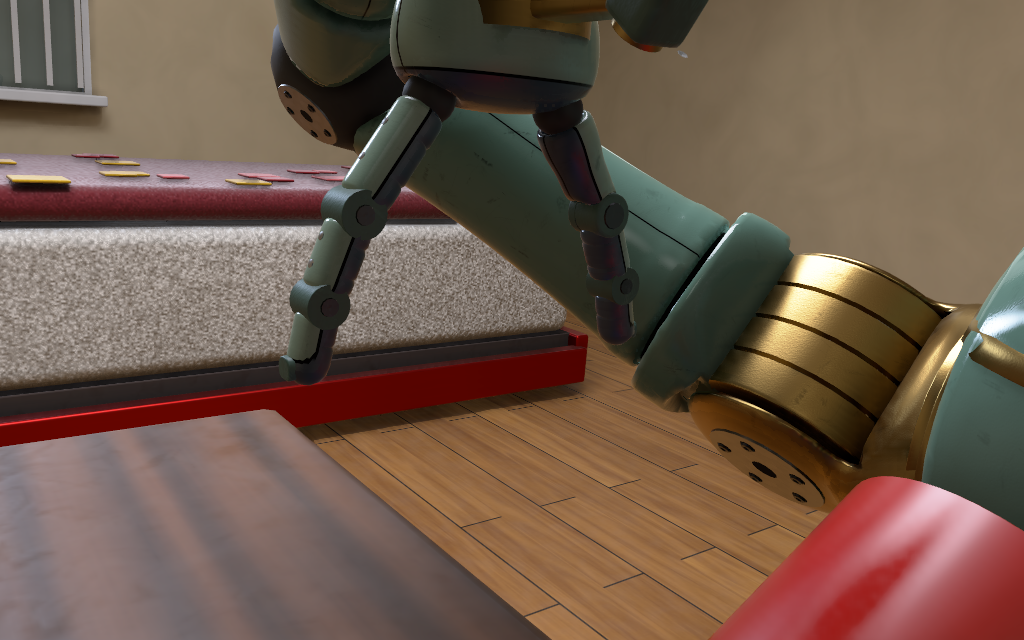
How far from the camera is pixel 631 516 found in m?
2.092

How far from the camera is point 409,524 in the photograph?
0.443 metres

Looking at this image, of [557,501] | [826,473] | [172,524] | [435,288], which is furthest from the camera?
[435,288]

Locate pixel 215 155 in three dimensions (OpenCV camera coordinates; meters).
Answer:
(-1.587, -0.881, 4.442)

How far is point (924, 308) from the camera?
13.38 inches

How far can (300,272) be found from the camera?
2357mm

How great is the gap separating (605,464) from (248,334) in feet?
3.538

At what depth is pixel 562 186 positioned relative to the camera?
230 mm

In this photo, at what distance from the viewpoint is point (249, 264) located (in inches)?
89.15

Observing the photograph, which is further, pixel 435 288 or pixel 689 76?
pixel 689 76

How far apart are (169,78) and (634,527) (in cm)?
346.3

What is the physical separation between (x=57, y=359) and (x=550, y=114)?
2142 millimetres

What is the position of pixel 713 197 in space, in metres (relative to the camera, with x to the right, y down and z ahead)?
(1.138, -0.692, 4.686)

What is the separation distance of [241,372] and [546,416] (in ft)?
3.284

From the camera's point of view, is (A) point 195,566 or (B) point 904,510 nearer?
(B) point 904,510

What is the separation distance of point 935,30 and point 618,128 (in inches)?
78.75

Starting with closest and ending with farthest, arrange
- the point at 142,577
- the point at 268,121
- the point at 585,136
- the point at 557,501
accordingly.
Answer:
the point at 585,136 → the point at 142,577 → the point at 557,501 → the point at 268,121

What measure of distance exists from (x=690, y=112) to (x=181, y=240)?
3.377 m

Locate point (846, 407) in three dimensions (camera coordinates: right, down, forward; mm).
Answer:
(132, 34, 327)

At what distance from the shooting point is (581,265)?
371mm

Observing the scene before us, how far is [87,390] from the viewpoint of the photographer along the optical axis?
208.9cm

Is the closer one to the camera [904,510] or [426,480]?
[904,510]

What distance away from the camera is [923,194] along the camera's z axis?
3734 millimetres
